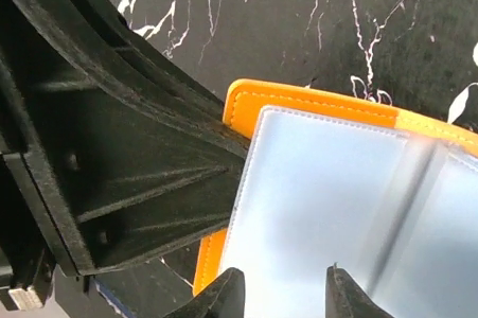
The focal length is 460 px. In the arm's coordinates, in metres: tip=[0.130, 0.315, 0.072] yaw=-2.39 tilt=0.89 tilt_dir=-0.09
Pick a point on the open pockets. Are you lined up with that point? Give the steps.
Open pockets: at (449, 245)
Spot straight below the gripper: (325, 258)
Offset right in the image: about 0.041 m
Offset up in the image: about 0.008 m
Image right, in the arm's axes = (cos(yaw), sin(yaw)) = (cos(-2.39), sin(-2.39)) = (-0.731, -0.683)
Image up, in the arm's axes = (-sin(yaw), cos(yaw)) = (0.683, -0.731)
Move = offset right * image right + offset up * image up = 0.041 * (-0.731, -0.683) + 0.008 * (0.683, -0.731) = (-0.025, -0.034) m
New position = tip + move = (0.130, 0.315) + (-0.025, -0.034) = (0.105, 0.281) m
Length of the move = sqrt((-0.025)^2 + (-0.034)^2) = 0.042 m
Lined up (within 0.02 m)? 0.042 >= 0.02, so no
